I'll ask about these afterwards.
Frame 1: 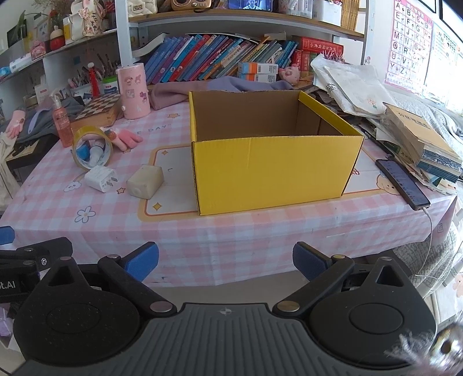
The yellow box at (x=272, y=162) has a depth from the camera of 25.7 centimetres.
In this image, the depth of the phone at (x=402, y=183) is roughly 34.7 centimetres.
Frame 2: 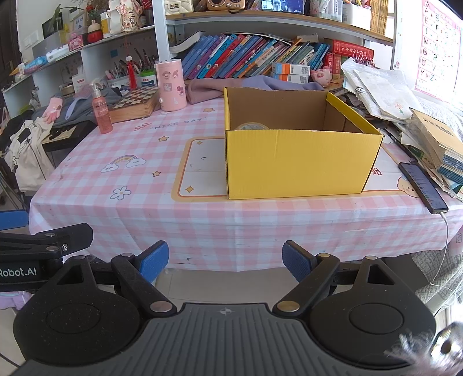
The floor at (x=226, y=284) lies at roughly 96.5 centimetres from the camera.
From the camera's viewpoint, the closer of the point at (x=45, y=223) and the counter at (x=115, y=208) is the counter at (x=115, y=208).
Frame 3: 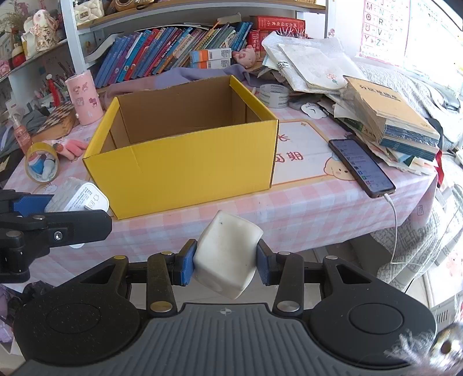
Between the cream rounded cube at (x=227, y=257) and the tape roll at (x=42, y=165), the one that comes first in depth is the cream rounded cube.
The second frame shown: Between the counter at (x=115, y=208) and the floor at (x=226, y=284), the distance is 77.7 centimetres.
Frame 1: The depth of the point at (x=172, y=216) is 30.3 centimetres.
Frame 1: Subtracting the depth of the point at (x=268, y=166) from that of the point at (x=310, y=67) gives 53.4 centimetres.
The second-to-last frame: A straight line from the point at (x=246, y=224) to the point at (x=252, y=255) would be 9.3 centimetres long.
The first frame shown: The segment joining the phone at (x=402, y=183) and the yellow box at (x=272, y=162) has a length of 33.7 centimetres.
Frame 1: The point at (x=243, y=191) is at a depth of 28.4 centimetres.
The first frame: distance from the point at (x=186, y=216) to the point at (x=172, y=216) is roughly 2.0 centimetres
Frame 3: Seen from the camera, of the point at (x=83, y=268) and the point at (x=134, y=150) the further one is the point at (x=83, y=268).
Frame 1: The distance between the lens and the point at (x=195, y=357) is 3.9 centimetres.
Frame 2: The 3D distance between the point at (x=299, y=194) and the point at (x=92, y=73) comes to 103.7 centimetres.
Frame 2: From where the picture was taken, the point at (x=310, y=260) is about 9.2 centimetres away.
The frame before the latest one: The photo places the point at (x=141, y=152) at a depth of 45.6 centimetres.
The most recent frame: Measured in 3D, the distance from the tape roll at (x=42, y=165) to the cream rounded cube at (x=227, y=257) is 53.3 centimetres.
